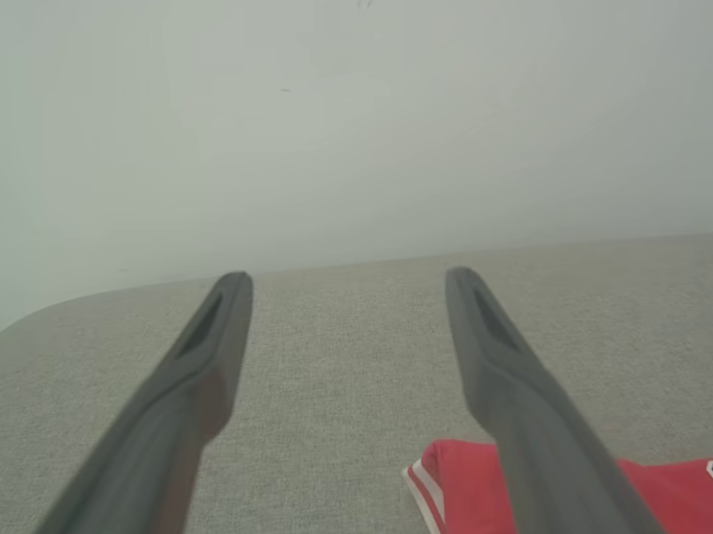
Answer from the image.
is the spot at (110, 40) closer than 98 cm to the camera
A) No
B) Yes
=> B
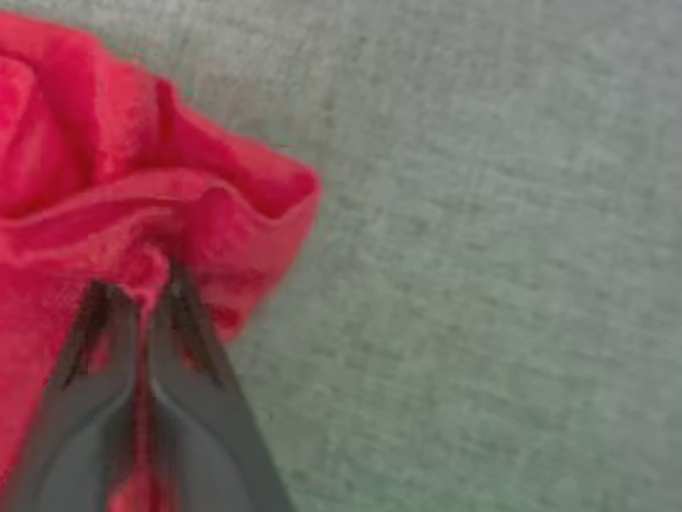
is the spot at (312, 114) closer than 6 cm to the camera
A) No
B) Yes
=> A
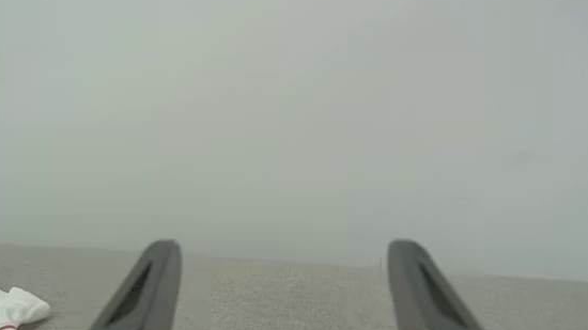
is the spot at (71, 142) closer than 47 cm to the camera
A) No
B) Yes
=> A
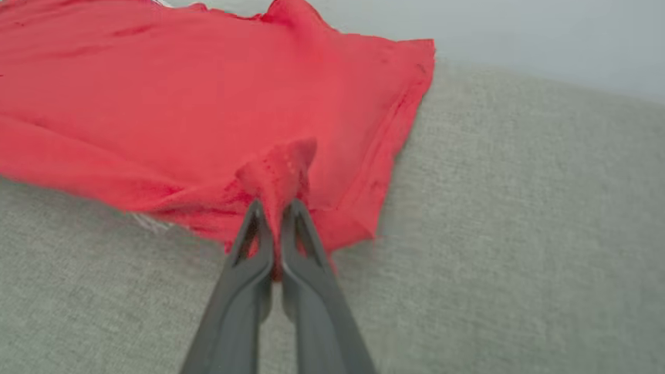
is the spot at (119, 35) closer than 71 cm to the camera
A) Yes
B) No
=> A
